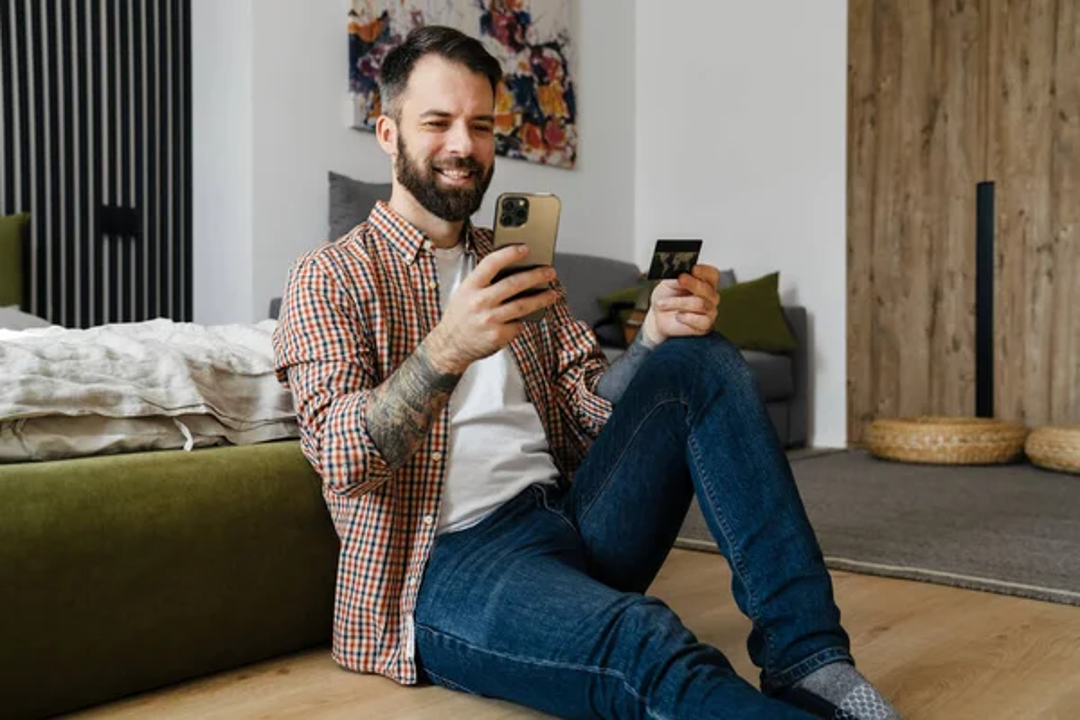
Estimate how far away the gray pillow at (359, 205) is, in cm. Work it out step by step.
Edge pixels: (331, 171), (331, 241)
Actual size: about 24.2 cm
Size in the image = 241 - 171 = 70 px
Focal length: about 1050 px
Distance = focal length * actual size / size in the image = 1050 * 24.2 / 70 = 363.0 cm
